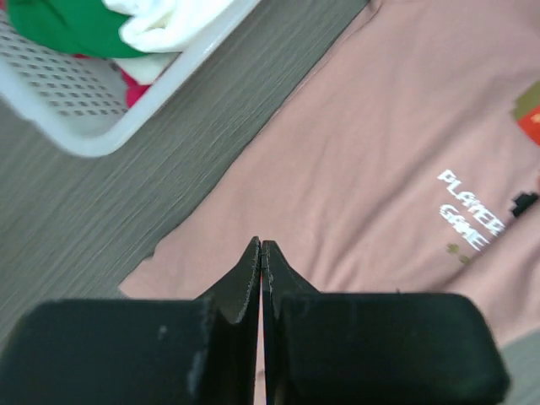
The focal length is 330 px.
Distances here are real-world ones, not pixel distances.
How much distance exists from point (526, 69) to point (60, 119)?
396 mm

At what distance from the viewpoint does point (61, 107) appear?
0.831ft

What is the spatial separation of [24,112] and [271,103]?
202mm

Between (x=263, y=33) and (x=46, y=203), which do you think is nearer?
(x=263, y=33)

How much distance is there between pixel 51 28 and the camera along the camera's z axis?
0.258m

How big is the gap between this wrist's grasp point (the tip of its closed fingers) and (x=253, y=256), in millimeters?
31

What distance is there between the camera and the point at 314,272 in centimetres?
33.4

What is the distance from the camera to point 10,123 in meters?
0.352

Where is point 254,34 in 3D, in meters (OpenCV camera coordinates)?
(-0.016, -0.165, 0.319)

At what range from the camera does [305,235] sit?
1.091 feet

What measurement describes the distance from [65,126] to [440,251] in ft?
1.129

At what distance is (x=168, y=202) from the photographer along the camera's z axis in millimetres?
345

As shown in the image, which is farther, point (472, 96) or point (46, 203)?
point (46, 203)

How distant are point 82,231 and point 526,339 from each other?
47.4 centimetres

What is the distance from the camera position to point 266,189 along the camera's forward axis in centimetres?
33.1

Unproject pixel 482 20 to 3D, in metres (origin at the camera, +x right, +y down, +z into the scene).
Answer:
(0.192, -0.166, 0.297)

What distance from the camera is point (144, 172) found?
1.127 ft

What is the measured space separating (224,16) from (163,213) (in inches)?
8.05

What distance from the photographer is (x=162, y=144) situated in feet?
1.111

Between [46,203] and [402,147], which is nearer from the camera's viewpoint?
[402,147]

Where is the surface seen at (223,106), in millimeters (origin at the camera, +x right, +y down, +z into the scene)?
(-47, -97, 329)

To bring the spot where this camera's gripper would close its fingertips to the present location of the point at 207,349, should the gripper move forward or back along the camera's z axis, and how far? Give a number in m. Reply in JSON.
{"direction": "back", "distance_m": 0.115}

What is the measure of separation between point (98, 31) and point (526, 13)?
36.4 centimetres

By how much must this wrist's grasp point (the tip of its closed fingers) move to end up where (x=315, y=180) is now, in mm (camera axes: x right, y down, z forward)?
(47, -41, 177)

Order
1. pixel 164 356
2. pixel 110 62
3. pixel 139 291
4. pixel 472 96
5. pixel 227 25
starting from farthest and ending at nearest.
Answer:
pixel 139 291 → pixel 110 62 → pixel 472 96 → pixel 227 25 → pixel 164 356

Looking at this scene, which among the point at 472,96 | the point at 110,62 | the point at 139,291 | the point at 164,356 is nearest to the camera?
the point at 164,356

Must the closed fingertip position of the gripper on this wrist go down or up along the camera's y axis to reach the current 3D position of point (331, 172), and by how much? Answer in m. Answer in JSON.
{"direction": "up", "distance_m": 0.049}
